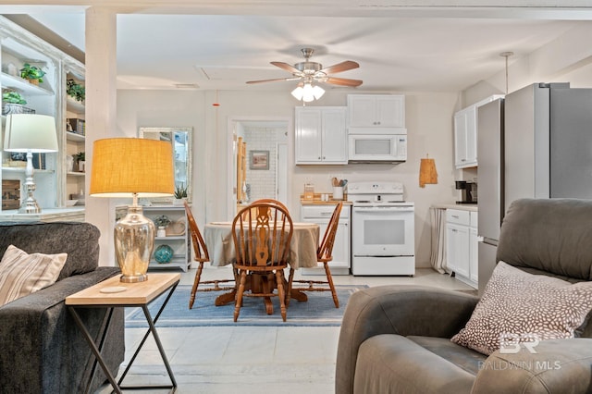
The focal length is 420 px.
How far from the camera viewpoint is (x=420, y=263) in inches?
229

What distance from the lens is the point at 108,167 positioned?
1.86 metres

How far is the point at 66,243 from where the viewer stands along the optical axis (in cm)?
206

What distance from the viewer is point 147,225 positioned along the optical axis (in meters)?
1.99

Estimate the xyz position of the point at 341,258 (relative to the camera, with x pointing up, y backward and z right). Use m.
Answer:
(-0.77, -5.27, 0.57)

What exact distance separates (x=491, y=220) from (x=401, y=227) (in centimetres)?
223

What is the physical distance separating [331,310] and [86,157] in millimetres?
2249

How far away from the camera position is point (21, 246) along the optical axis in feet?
6.71

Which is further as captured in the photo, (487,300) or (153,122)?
(153,122)

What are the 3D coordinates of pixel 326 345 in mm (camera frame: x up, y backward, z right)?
(-979, -2791, 204)

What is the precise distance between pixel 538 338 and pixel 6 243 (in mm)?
2284

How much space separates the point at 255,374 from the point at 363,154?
12.0 feet

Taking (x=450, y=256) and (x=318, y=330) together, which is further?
(x=450, y=256)

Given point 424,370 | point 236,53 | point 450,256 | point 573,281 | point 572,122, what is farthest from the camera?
point 450,256

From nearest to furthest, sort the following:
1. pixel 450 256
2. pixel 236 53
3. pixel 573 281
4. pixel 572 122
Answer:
pixel 573 281 < pixel 572 122 < pixel 236 53 < pixel 450 256

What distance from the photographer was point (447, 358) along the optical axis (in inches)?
53.7

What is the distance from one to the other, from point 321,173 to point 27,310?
461cm

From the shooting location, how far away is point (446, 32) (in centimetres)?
368

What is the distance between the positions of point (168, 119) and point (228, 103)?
33.4 inches

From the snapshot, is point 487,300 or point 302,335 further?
point 302,335

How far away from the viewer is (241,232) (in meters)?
3.26

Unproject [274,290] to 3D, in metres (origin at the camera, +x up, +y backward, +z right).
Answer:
(-0.91, -4.12, -0.21)

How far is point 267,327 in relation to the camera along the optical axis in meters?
3.16
